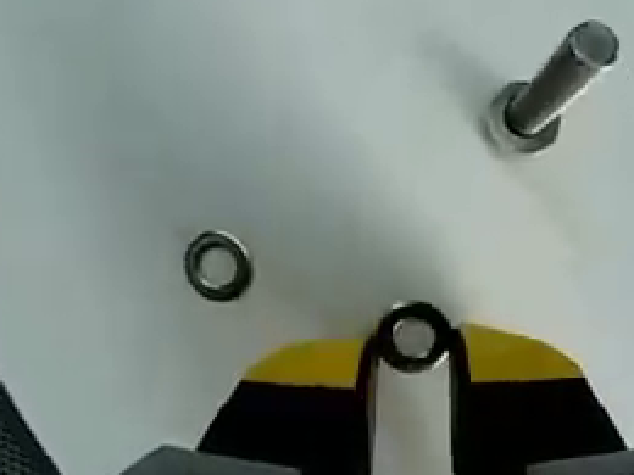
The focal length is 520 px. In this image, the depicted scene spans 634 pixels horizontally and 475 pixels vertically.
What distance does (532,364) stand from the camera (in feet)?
0.301

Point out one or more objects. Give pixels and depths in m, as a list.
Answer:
- small steel washer (410, 337): 0.136 m
- thin threaded stud (549, 84): 0.093 m

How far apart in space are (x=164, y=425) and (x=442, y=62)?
138mm

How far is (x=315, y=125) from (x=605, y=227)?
8.8 centimetres

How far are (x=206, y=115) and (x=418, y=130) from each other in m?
0.062

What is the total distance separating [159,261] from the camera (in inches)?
5.83

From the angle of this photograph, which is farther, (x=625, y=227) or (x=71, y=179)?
(x=71, y=179)

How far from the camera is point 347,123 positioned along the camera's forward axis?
14.1 centimetres

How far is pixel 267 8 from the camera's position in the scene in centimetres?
14.4

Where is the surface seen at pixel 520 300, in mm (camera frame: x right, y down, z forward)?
(55, 19, 134)

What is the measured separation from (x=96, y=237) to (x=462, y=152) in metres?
0.112

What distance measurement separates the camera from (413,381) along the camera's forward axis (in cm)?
13.9

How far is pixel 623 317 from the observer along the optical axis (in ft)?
0.427

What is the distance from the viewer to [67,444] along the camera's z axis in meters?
0.153

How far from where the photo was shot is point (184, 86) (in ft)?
0.484

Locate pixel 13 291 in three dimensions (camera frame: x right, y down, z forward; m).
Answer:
(-0.104, 0.025, 0.156)
